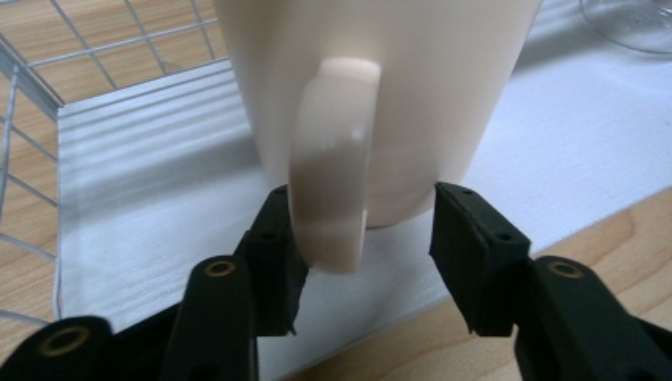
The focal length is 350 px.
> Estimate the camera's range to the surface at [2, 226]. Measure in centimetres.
15.0 cm
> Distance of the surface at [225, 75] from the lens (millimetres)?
173 mm
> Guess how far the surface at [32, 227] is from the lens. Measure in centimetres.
14.9 cm
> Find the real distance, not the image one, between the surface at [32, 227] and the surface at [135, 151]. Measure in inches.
2.2 in
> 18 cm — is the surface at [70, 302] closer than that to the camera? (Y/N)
Y
